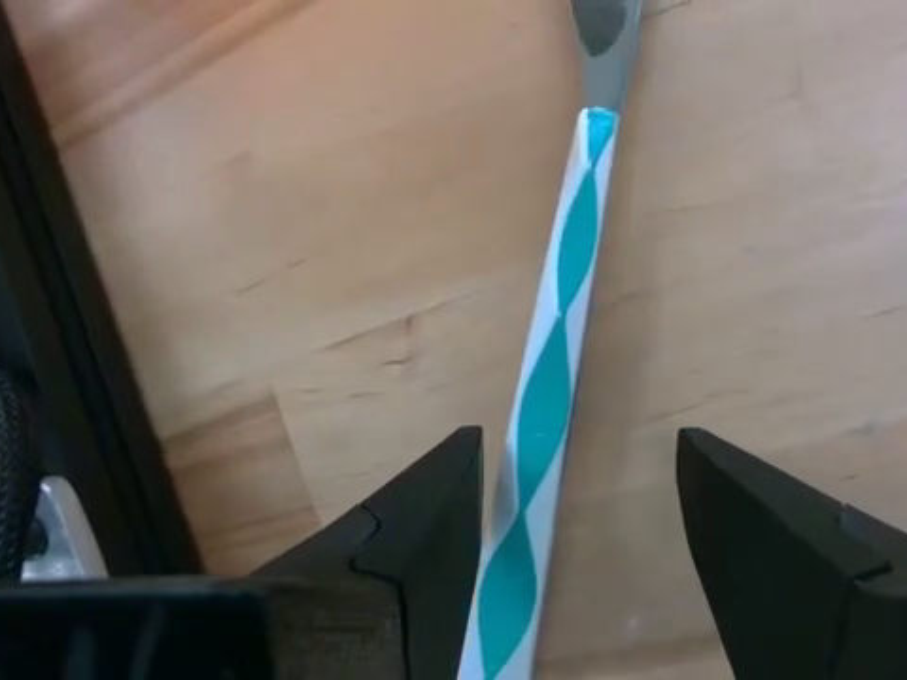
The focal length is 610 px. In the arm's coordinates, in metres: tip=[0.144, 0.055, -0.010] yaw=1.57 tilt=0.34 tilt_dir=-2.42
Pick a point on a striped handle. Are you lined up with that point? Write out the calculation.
Striped handle: at (547, 378)
Where the gripper would land: (586, 446)
Gap right in the image ~ -0.006 m
Gap up in the image ~ 0.013 m
Image right, in the arm's axes = (cos(yaw), sin(yaw)) = (cos(1.57), sin(1.57)) = (0.001, 1.000)
Image up, in the arm's axes = (-sin(yaw), cos(yaw)) = (-1.000, 0.001)
Move = gap right * image right + gap up * image up = -0.006 * (0.001, 1.000) + 0.013 * (-1.000, 0.001) = (-0.013, -0.006) m
New position = tip + move = (0.144, 0.055) + (-0.013, -0.006) = (0.131, 0.049) m
Length of the move = sqrt((-0.013)**2 + (-0.006)**2) = 0.014 m
Lined up (within 0.02 m)? 0.014 < 0.02, so yes
